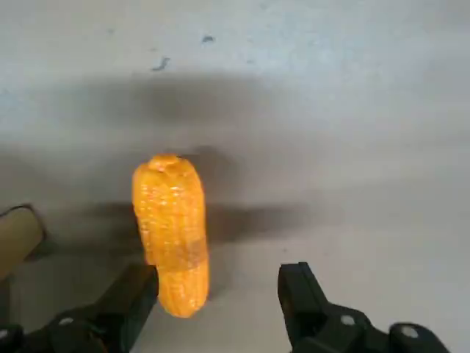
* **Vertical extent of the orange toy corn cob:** 4.2 centimeters
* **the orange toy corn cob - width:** 4.2 centimeters
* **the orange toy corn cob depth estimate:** 17.4 centimeters
